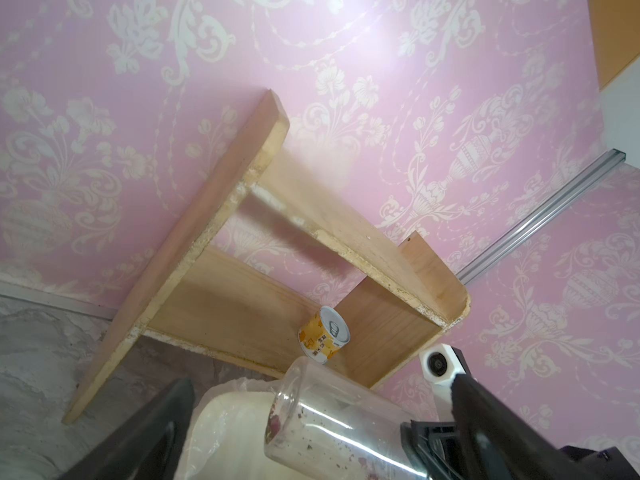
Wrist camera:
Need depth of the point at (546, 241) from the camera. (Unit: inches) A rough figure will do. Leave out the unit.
28
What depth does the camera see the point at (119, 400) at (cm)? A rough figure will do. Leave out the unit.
43
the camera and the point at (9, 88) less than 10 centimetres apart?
no
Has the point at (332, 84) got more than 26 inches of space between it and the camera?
no
